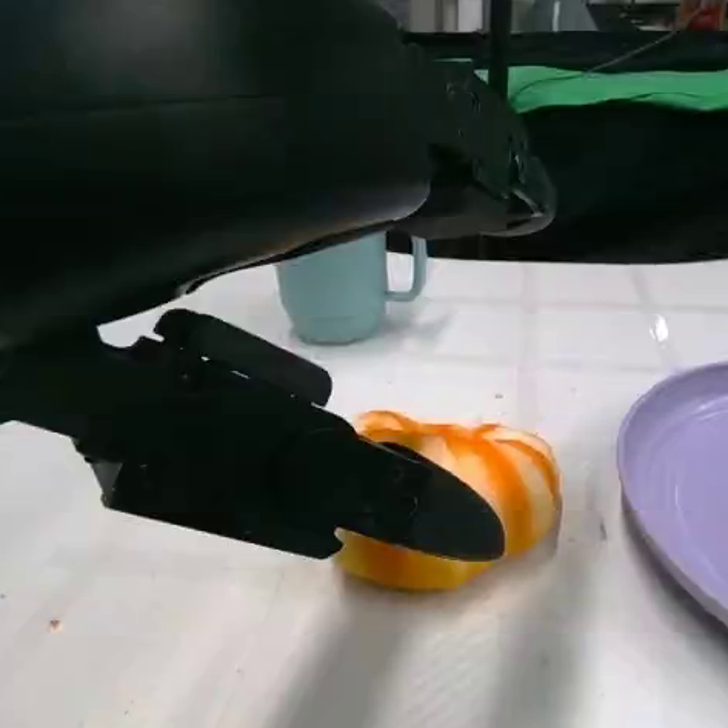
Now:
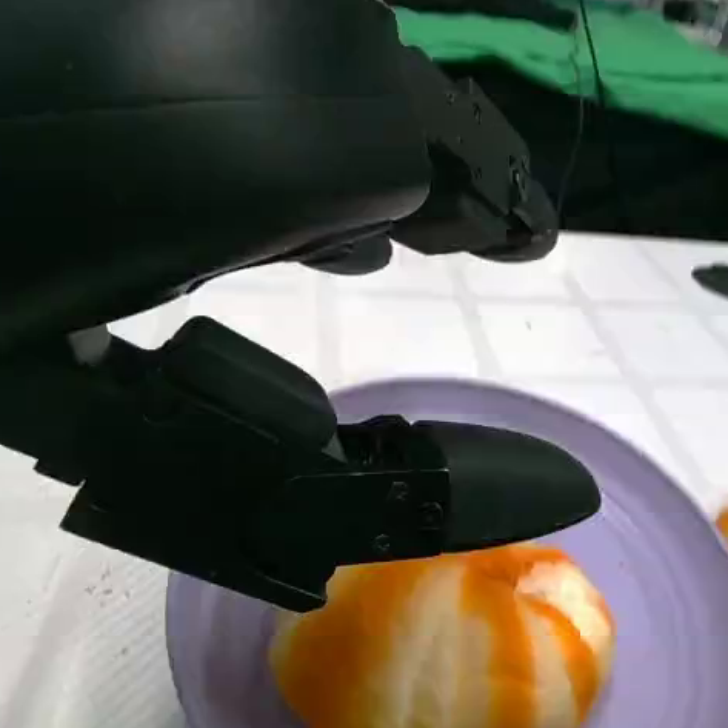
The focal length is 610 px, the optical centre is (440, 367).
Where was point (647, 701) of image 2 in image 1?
out of view
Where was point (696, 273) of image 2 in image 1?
out of view
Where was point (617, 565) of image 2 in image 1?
out of view
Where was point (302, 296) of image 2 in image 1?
[628, 310]
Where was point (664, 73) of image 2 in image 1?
out of view
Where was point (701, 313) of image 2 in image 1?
out of view
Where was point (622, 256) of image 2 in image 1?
out of view
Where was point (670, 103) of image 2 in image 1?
out of view
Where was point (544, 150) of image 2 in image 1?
out of view
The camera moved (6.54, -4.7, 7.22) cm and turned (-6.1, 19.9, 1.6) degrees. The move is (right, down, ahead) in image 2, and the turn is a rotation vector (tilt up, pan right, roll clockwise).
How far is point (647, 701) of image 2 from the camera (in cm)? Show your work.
In image 1: out of view, so can't triangulate
Depth ~ 20.0 cm
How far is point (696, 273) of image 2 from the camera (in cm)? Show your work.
In image 1: out of view, so can't triangulate
Depth ~ 50.6 cm
